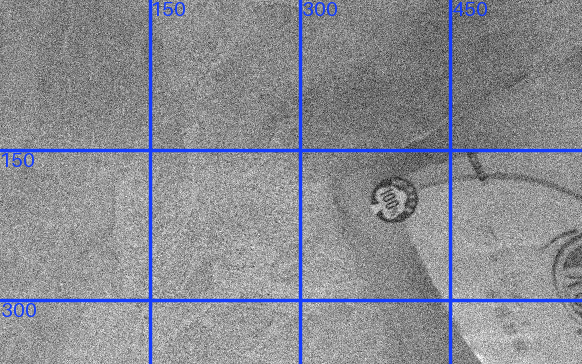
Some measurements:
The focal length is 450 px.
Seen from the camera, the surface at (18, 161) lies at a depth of 26 cm.
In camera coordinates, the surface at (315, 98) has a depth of 24 cm.
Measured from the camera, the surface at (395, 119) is 24 cm away.
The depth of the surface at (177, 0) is 25 cm.
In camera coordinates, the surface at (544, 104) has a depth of 17 cm.
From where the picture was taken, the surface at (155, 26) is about 25 cm away.
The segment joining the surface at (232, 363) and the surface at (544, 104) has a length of 18 cm.
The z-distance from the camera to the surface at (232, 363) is 24 cm.
